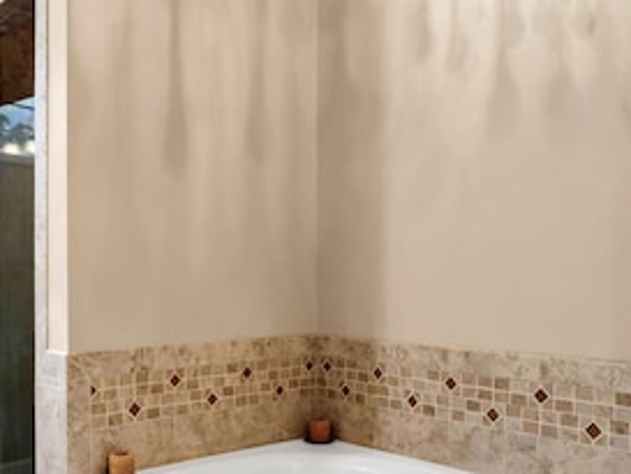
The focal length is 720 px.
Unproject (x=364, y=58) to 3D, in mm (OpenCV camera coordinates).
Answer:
(169, -631, 2625)

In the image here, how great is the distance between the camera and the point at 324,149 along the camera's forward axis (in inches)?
108

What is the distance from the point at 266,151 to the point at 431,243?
69 cm

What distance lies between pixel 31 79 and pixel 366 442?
196 cm

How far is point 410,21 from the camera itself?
2463mm

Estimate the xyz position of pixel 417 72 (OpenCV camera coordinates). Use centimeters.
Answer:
(33, -54, 243)

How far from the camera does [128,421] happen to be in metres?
2.19

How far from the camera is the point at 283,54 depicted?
2686 mm

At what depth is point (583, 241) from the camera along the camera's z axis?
1995mm

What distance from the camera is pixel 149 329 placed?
227 centimetres

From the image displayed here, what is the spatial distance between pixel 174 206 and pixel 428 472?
1.17 m

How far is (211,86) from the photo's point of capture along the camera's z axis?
2.46m

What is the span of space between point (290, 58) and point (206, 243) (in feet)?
2.57

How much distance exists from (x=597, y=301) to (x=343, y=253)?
0.98 meters

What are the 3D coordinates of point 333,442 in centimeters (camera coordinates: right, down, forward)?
(6, 76, 261)

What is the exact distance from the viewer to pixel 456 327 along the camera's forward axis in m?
2.29

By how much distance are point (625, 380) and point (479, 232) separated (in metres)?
0.60

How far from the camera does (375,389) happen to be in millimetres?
2519
